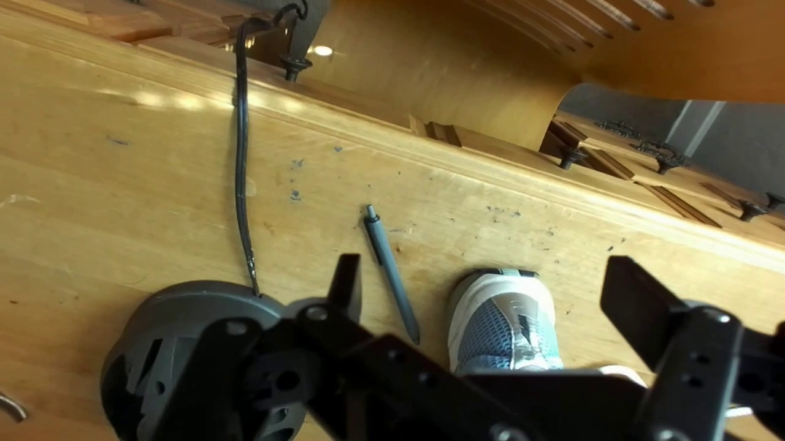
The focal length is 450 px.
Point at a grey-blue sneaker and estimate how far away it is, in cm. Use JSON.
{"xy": [500, 305], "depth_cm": 32.8}
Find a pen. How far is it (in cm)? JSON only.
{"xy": [371, 221], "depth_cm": 34.5}
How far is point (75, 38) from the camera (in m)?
0.296
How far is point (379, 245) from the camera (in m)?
0.352
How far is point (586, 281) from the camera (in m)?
0.380
